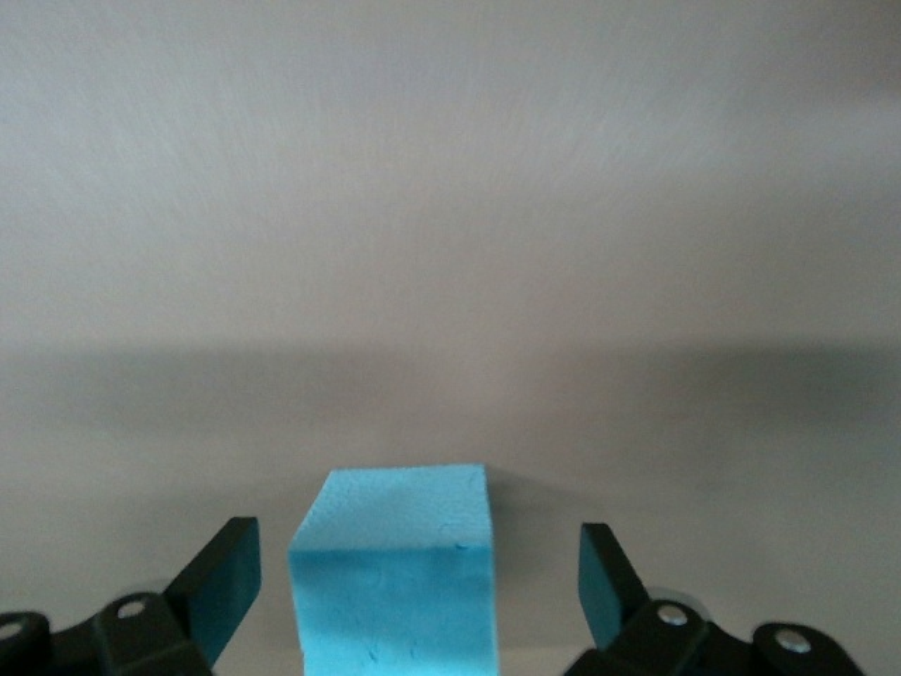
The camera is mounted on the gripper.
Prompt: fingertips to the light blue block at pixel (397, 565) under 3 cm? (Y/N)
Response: Y

